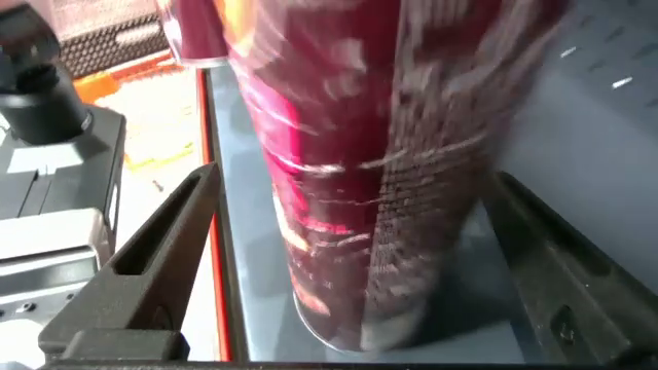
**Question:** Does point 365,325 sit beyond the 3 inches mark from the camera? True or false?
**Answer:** True.

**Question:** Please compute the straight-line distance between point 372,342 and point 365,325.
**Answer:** 0.7 inches.

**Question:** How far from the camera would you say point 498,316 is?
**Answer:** 6.5 inches.

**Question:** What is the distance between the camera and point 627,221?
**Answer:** 7.6 inches.

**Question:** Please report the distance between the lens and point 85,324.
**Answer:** 2.6 inches.

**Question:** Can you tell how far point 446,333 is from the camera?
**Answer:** 6.4 inches.

